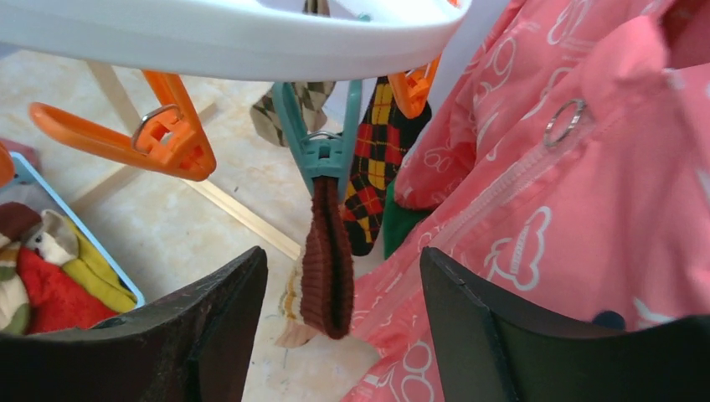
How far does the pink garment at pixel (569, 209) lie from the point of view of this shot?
14.4 cm
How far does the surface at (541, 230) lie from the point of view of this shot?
15.4 cm
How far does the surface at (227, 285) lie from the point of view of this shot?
10.1 cm
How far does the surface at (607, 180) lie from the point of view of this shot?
13.2 cm
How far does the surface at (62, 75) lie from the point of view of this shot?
64.1 cm
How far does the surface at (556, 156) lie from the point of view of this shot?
15.5 cm
